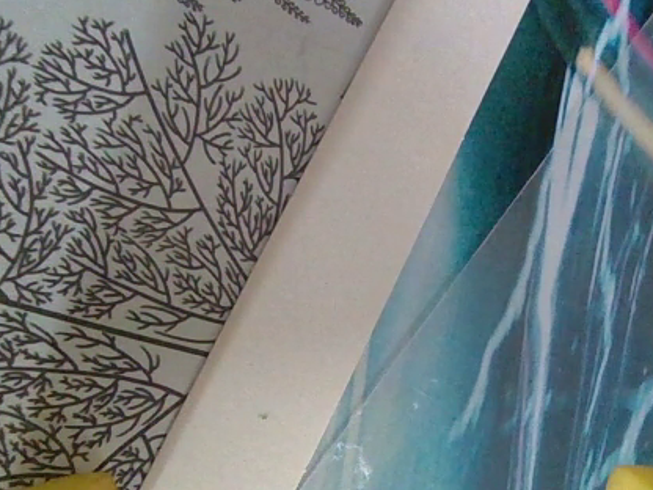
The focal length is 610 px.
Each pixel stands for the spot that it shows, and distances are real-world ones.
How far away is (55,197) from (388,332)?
6.0 cm

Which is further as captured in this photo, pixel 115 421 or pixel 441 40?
pixel 441 40

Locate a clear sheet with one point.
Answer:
(501, 415)

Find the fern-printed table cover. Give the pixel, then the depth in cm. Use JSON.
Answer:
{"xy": [30, 209], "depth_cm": 9.1}

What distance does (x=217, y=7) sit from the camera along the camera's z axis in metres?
0.103

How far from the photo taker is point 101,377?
3.72 inches

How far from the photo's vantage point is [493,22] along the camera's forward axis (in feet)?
0.406

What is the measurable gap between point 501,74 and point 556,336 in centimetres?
5.6

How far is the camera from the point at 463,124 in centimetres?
12.0

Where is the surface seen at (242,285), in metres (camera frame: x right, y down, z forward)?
(-0.014, 0.007, 0.103)

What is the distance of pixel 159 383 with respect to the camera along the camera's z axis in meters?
0.098

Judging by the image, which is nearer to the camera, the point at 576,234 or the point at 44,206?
the point at 44,206

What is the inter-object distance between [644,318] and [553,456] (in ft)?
0.129

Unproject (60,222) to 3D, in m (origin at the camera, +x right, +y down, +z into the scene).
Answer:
(-0.040, -0.003, 0.093)

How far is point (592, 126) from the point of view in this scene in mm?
133

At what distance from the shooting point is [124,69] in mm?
97

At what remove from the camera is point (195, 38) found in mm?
101

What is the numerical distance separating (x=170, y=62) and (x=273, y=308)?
43 mm
